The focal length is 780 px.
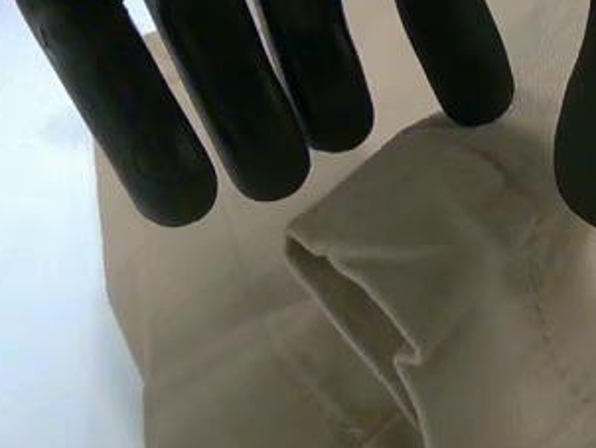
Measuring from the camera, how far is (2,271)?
0.958 ft

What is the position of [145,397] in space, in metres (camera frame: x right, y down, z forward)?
(-0.041, 0.048, 0.219)

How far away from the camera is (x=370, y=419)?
18.3 cm

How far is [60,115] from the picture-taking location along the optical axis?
0.370m

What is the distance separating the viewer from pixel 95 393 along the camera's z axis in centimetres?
22.9

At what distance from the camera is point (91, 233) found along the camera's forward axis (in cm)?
28.9

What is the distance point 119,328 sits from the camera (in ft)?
0.807

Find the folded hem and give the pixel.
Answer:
[381,253]

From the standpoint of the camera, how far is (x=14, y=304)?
0.900ft

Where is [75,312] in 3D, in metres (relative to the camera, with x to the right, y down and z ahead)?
(-0.071, 0.029, 0.260)

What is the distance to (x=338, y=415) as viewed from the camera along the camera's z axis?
0.614ft
